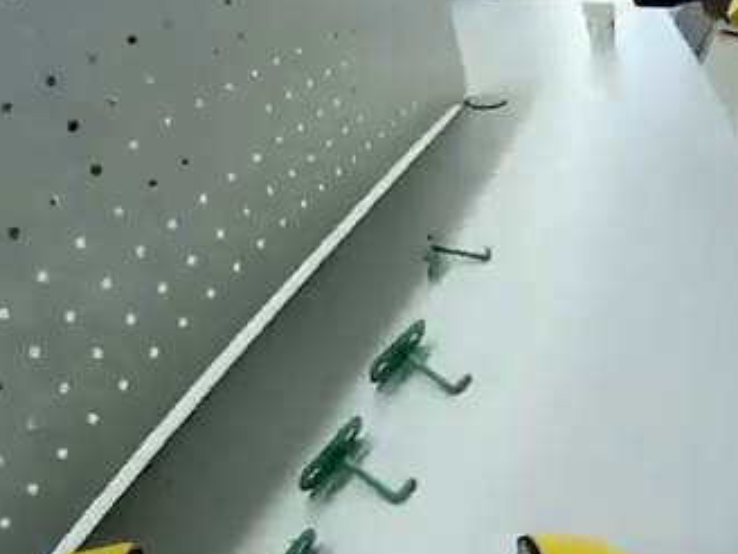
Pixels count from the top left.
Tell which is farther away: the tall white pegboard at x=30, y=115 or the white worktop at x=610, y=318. the white worktop
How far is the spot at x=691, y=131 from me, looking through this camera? 16.6 in
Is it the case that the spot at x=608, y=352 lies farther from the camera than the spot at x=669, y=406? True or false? true
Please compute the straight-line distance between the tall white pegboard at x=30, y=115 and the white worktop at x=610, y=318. 12.6 in
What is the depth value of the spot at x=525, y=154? 17.4 in
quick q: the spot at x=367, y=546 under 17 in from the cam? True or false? true
